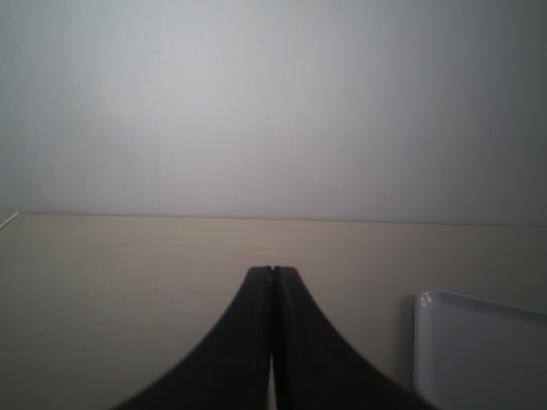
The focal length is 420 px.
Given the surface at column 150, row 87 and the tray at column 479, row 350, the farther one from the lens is the surface at column 150, row 87.
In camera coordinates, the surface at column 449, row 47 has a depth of 55.6 cm.
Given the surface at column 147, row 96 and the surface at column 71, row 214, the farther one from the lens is the surface at column 71, row 214.
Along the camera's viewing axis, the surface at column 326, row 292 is 50.9 cm out.
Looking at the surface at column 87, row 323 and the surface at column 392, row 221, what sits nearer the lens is the surface at column 87, row 323.
